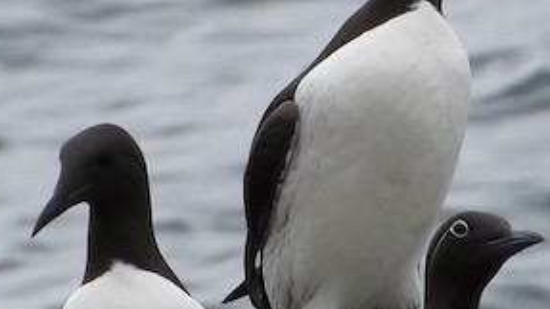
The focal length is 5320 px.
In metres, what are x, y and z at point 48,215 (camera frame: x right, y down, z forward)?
(-0.71, 0.19, 16.80)

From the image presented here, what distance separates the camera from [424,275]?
648 inches

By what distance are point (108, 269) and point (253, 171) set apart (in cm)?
305

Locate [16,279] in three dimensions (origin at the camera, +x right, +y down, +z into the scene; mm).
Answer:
(-1407, 677, 28988)

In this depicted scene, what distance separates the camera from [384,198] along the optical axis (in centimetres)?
1387

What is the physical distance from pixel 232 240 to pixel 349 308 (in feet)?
48.5

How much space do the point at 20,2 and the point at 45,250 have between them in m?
6.86

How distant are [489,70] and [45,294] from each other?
15.5 feet

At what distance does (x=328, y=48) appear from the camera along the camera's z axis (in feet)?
47.0

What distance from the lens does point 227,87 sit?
3273 centimetres

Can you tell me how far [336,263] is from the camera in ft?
46.1

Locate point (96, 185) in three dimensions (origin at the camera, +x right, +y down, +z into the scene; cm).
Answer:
(-57, 10, 1716)

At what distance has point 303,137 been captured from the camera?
13884 mm

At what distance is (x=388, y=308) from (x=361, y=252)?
1.55 ft

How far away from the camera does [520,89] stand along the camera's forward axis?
31.9m

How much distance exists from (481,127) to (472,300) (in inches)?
611

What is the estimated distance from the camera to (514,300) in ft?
91.0

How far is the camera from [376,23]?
1410 cm
